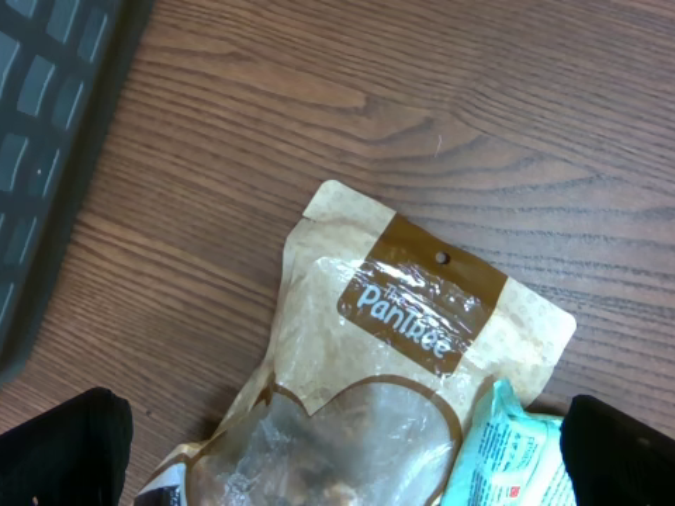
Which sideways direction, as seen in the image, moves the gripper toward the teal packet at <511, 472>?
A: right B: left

A

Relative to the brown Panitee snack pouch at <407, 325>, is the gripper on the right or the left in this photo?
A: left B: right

A

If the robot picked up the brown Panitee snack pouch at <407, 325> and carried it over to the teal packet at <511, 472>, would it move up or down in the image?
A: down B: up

A

